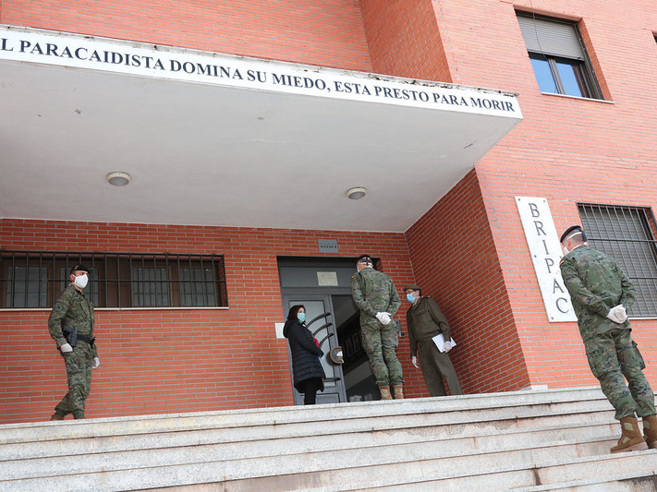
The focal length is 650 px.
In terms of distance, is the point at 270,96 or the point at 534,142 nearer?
the point at 270,96

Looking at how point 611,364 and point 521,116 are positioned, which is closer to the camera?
point 611,364

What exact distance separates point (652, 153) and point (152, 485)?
9.03 m

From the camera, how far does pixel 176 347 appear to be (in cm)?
831

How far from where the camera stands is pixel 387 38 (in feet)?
33.9

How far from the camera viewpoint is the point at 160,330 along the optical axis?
328 inches

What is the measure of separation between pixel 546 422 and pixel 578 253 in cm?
162

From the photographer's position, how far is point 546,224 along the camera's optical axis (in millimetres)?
8776

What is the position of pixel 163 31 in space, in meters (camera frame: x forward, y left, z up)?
(9.54, 2.42, 3.14)

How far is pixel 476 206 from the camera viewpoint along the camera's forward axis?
28.4ft

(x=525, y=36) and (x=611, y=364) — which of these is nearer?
(x=611, y=364)

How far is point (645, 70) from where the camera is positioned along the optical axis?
425 inches

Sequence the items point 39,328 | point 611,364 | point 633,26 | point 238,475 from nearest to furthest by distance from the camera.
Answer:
point 238,475, point 611,364, point 39,328, point 633,26

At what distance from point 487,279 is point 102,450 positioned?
213 inches

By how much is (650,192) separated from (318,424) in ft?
22.9

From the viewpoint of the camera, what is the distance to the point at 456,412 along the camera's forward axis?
231 inches

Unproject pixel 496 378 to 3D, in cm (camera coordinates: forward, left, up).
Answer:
(822, -210, -165)

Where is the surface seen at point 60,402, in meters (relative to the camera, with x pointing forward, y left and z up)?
(6.99, 2.89, -1.68)

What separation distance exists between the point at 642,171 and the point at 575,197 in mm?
1484

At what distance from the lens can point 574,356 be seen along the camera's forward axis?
8090 mm

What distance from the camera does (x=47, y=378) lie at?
7.58 m

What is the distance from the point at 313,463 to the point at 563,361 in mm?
4431

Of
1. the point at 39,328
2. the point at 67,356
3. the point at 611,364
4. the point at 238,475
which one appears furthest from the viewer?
the point at 39,328
